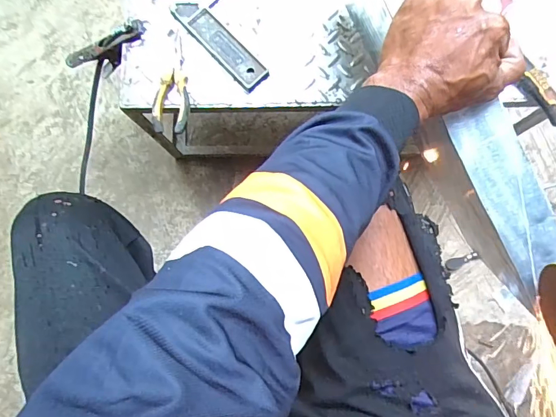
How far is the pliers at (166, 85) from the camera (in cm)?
63.5
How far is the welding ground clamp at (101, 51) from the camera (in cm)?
69.0
